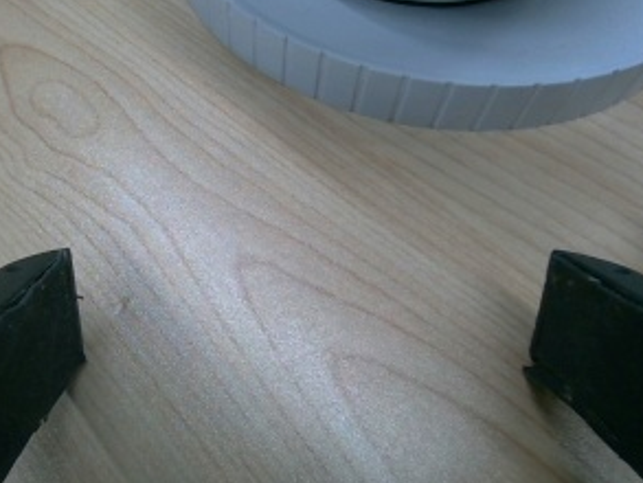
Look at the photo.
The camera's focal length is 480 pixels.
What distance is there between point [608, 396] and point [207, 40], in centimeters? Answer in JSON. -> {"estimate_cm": 12.4}
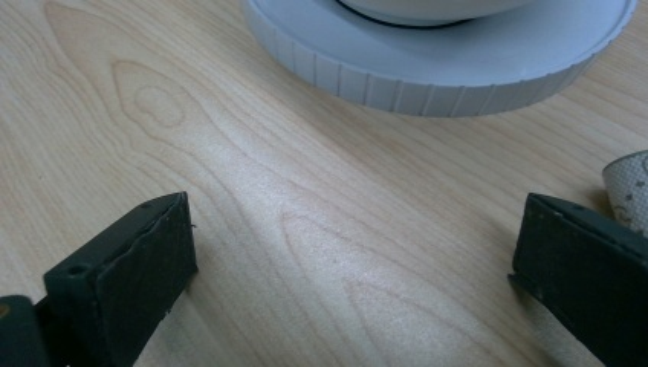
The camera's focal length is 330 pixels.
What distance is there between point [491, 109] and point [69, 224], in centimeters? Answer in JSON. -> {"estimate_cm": 14.3}
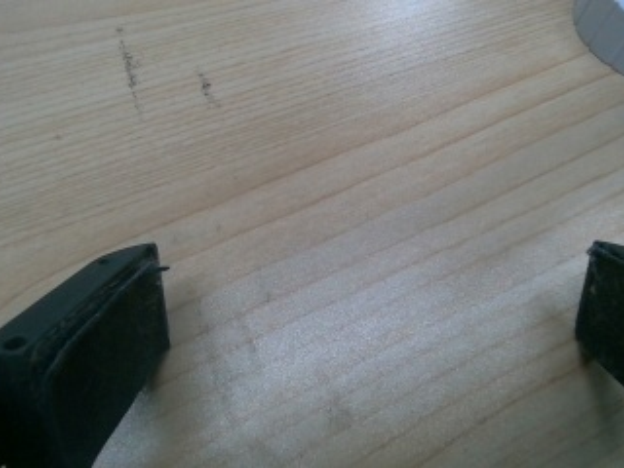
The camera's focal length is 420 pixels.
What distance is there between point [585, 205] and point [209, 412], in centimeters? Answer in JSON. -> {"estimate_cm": 10.5}
